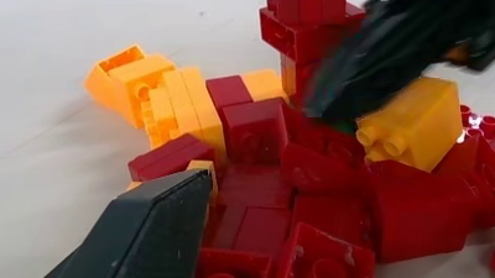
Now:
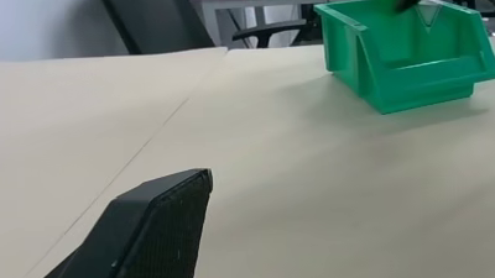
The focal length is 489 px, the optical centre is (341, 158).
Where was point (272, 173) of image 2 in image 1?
out of view
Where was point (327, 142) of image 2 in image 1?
out of view
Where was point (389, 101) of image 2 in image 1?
out of view
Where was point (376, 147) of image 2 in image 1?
out of view
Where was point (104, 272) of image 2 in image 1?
on the gripper
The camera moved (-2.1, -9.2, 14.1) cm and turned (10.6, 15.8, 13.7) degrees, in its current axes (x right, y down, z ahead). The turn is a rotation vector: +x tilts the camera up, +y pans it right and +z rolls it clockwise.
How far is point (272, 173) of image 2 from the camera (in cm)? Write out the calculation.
Match in image 1: out of view, so can't triangulate
Depth ≈ 41.6 cm
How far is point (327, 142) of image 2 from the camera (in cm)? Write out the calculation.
Match in image 1: out of view, so can't triangulate
Depth ≈ 46.4 cm
